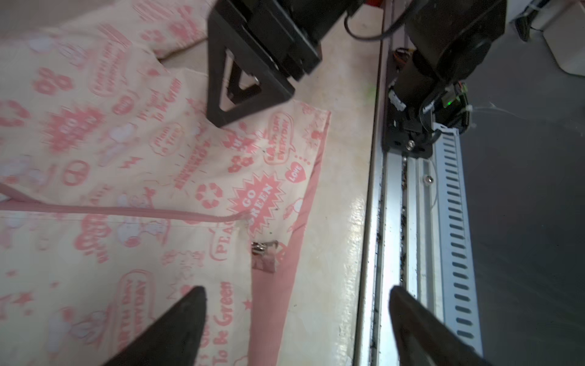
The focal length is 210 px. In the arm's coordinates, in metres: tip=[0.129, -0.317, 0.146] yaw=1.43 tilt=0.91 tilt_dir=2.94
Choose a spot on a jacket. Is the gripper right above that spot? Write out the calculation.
Jacket: pixel (127, 142)
Spot straight below the gripper: (285, 289)
Offset right in the picture ≈ -0.196 m
Offset up in the picture ≈ 0.153 m
Picture right, in the arm's axes = (cos(yaw), sin(yaw)) = (cos(1.43), sin(1.43)) = (0.140, 0.990)
Picture up, in the arm's axes = (-sin(yaw), cos(yaw)) = (-0.990, 0.140)
Move = offset right * picture right + offset up * picture up = -0.196 * (0.140, 0.990) + 0.153 * (-0.990, 0.140) = (-0.179, -0.173) m
Target = tip + move = (0.129, -0.317) + (-0.179, -0.173) = (-0.050, -0.490) m
Distance to move = sqrt((-0.179)^2 + (-0.173)^2) = 0.249 m
Lined up (within 0.02 m)? 0.249 >= 0.02, so no
